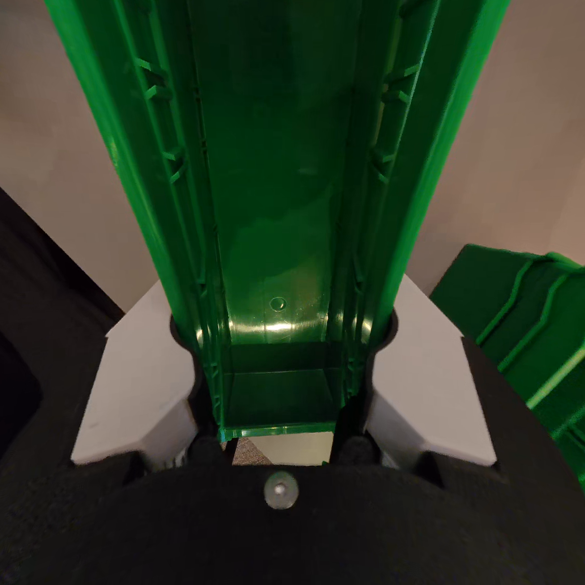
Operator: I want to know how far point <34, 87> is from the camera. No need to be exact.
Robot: The camera is 24 cm from point <34, 87>.
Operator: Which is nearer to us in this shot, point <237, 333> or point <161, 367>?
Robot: Point <161, 367> is closer to the camera.
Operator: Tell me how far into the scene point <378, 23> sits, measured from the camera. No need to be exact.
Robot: Its depth is about 11 cm.
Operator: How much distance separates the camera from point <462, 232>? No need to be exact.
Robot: That's 27 cm.
